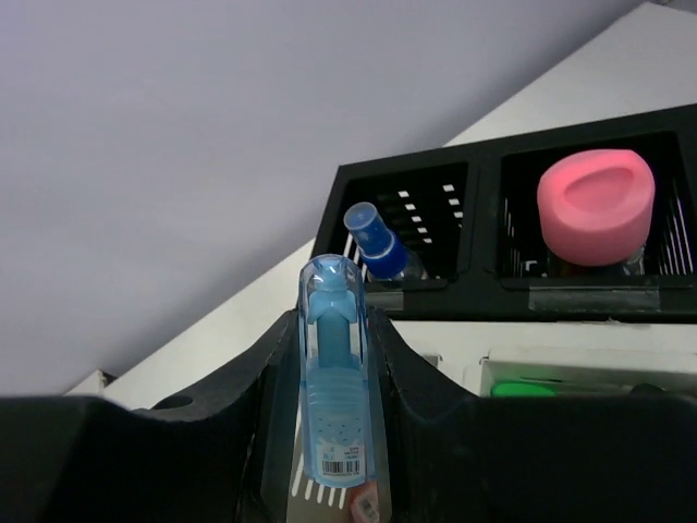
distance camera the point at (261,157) Approximately 38.9 cm
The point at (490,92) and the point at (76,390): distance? Approximately 54.2 cm
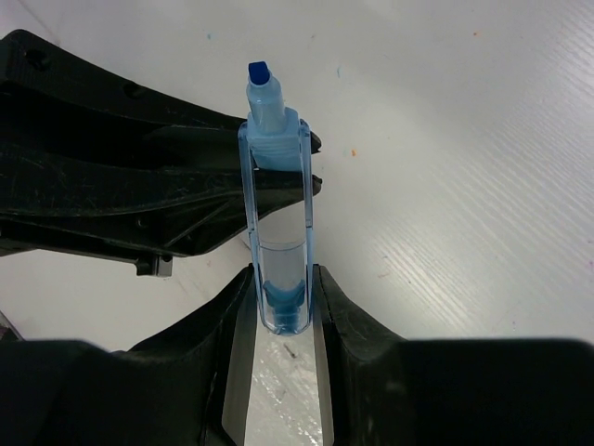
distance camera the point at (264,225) Approximately 14.5 cm
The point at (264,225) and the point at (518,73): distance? Approximately 20.8 cm
